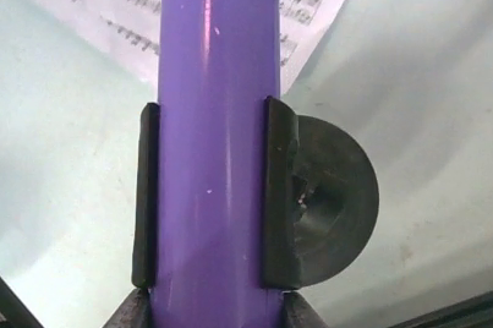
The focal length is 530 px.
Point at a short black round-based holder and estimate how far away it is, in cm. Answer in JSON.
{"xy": [333, 171], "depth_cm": 32.5}
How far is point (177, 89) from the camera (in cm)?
12.5
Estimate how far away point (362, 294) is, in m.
0.417
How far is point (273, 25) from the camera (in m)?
0.130
